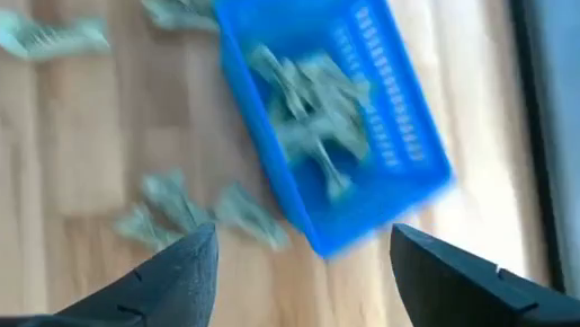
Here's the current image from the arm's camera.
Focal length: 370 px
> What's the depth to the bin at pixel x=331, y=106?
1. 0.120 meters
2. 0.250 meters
2
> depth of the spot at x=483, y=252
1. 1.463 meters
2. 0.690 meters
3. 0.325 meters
3
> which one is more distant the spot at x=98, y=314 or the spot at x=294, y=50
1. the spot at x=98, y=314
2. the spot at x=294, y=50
2
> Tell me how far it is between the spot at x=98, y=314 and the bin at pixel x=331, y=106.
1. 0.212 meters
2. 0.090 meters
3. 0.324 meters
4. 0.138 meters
1
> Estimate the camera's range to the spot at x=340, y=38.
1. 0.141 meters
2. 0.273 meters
2
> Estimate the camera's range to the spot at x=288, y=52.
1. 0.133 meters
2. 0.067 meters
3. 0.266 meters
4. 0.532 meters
3
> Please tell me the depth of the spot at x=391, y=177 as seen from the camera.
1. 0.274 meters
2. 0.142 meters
1
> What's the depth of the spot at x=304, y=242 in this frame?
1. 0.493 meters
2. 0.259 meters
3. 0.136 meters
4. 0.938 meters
2
